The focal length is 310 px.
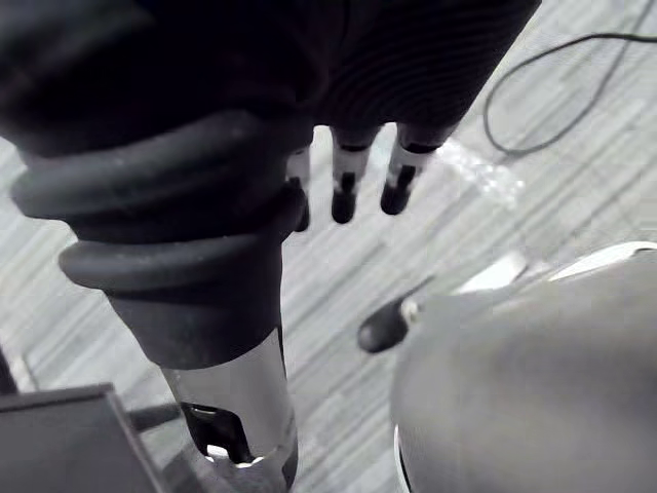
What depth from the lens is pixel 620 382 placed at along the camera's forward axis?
0.071 metres

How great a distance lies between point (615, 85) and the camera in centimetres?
53.7

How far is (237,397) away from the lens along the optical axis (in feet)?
0.253

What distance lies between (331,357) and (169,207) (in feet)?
1.821

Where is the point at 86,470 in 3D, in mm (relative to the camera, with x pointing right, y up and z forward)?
(-240, -220, 317)

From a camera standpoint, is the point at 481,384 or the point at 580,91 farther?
the point at 580,91

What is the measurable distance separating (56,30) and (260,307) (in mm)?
53

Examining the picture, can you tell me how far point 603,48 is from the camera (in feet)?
1.811

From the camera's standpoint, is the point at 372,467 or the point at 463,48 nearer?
the point at 463,48

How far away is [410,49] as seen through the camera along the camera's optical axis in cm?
6.4

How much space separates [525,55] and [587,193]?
285 mm

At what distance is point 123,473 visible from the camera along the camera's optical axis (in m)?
0.347

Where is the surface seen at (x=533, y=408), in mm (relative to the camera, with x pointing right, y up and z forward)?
(55, -39, 80)

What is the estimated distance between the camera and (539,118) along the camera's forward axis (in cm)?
56.1

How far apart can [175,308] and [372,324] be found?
0.527 m

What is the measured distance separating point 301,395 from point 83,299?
1.911 feet

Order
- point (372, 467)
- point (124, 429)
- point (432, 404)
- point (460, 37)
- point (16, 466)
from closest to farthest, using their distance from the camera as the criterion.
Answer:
point (460, 37) → point (432, 404) → point (16, 466) → point (124, 429) → point (372, 467)

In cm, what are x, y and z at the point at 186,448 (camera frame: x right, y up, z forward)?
(-25.6, -36.7, 59.8)

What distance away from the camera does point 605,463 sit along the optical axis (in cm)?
6.5

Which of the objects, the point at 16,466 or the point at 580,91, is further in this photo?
the point at 580,91

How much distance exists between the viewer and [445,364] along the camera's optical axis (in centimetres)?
15.7

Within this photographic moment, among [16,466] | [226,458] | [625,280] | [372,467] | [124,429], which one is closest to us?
[226,458]

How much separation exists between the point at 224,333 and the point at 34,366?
3.262 feet
